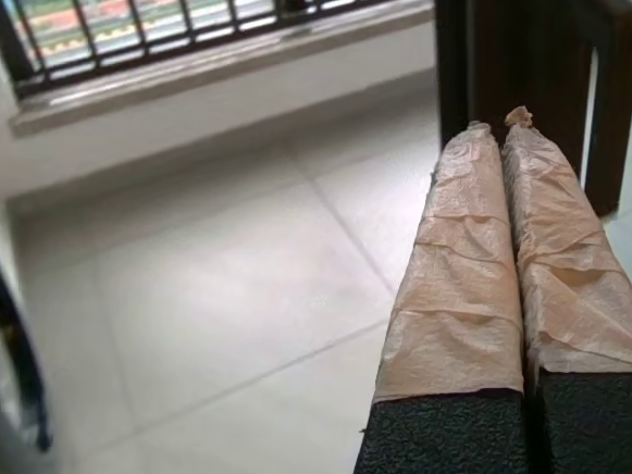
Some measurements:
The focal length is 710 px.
Camera-to-pixel (116, 300) range (m)?
1.87 m.

Taking depth into account, what's the distance between pixel (116, 300) and pixel (410, 1) (m)?
1.36 m.

Which of these is closer to the viewer: pixel (145, 440) or pixel (403, 40)?
Pixel (145, 440).

Which is farther from the spot the photo was taken from, pixel (71, 266) or pixel (410, 1)?
Pixel (410, 1).

